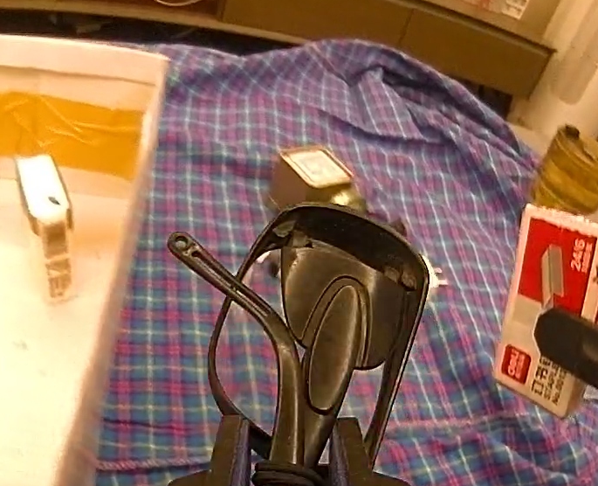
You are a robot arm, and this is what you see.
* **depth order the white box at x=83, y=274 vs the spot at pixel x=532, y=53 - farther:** The spot at pixel x=532, y=53
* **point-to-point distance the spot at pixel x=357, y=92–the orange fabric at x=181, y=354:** Not in the image
